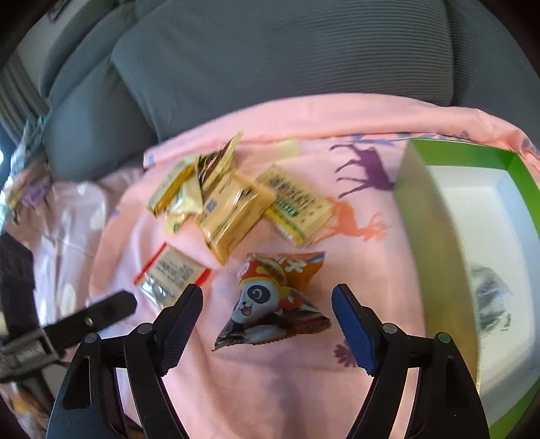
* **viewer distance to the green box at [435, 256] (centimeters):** 11.7
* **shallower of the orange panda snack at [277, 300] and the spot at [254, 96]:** orange panda snack at [277, 300]
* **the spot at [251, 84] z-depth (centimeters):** 26.9
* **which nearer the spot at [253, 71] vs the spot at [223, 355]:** spot at [223, 355]
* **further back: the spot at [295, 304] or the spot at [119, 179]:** spot at [119, 179]
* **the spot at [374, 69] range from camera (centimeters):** 21.5
